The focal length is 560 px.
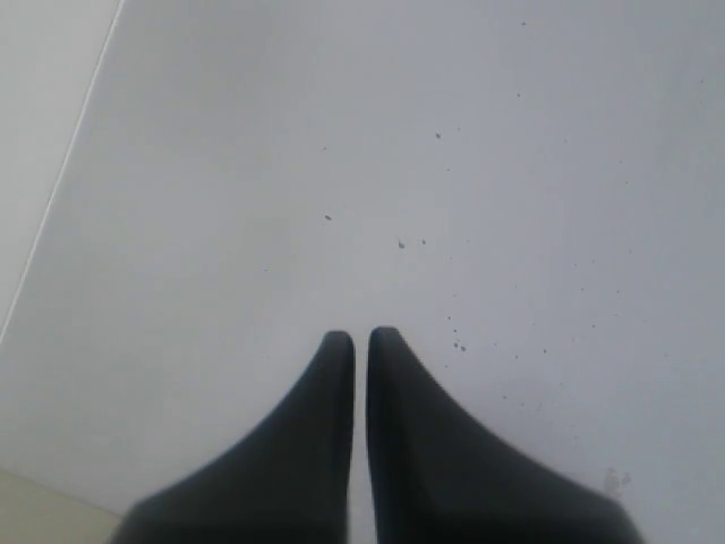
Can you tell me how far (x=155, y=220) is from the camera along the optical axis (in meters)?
0.646

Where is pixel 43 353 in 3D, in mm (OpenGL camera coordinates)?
(-372, -125, -662)

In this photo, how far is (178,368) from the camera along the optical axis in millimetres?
650

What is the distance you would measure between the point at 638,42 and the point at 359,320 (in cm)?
42.4

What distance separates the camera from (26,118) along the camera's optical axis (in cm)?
64.4

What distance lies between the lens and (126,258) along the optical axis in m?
0.651

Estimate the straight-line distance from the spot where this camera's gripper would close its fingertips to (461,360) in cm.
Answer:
52.7

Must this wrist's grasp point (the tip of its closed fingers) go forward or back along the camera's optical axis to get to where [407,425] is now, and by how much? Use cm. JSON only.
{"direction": "back", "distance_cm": 4.2}

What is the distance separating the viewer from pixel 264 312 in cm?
64.1

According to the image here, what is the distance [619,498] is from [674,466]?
0.225 feet

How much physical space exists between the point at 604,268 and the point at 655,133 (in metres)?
0.153

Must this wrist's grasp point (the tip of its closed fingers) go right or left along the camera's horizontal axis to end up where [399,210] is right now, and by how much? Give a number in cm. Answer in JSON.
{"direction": "right", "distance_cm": 4.2}

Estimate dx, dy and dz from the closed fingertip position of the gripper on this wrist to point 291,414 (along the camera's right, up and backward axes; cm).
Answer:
(-1.2, 0.7, 3.8)

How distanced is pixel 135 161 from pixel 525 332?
0.482m

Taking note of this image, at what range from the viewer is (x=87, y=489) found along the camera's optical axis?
0.662 metres

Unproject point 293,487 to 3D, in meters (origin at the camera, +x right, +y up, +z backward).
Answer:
(-0.007, -0.025, -0.059)

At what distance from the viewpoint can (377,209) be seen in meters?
0.627

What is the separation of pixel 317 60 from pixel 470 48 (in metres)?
0.169

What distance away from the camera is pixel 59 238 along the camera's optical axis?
65.6cm

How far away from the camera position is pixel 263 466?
6.5cm

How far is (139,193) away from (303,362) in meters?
0.270

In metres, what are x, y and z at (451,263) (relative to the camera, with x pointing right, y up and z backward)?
(0.102, -0.019, -0.623)
